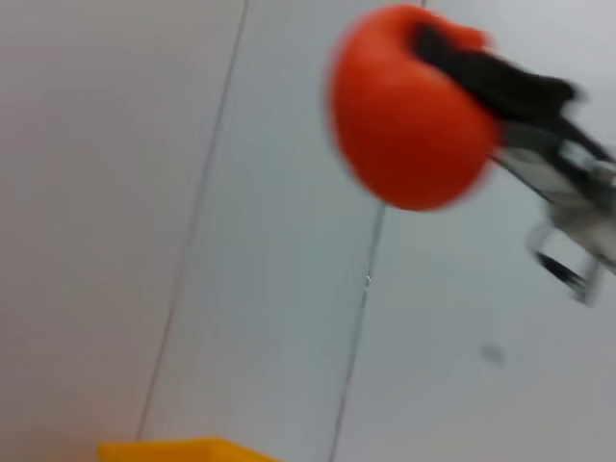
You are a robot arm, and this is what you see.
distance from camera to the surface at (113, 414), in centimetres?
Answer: 50.0 centimetres
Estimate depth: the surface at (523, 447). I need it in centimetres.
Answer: 73.6 centimetres
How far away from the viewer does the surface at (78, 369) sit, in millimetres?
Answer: 465 millimetres
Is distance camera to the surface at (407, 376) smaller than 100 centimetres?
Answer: yes
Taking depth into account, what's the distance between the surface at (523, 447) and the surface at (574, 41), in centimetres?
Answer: 55.2 centimetres
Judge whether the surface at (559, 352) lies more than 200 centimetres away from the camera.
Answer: no
